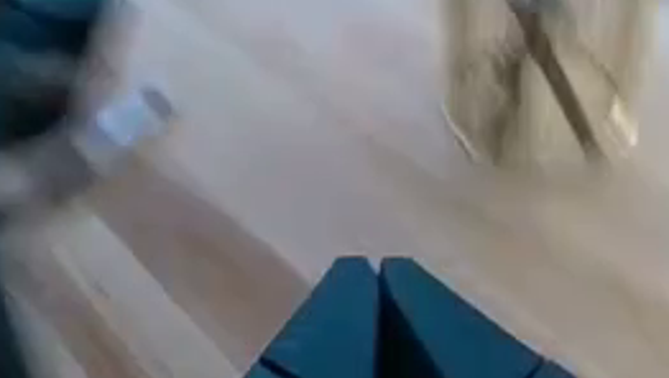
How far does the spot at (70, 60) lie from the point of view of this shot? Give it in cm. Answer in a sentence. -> The spot at (70, 60) lies at roughly 21.8 centimeters from the camera.
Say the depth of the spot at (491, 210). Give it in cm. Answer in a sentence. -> The spot at (491, 210) is at a depth of 34.9 centimeters.
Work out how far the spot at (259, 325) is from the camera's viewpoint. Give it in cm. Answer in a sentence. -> The depth of the spot at (259, 325) is 33.0 centimeters.
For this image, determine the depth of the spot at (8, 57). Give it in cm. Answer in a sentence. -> In this image, the depth of the spot at (8, 57) is roughly 18.0 centimeters.
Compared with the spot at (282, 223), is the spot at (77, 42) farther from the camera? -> no
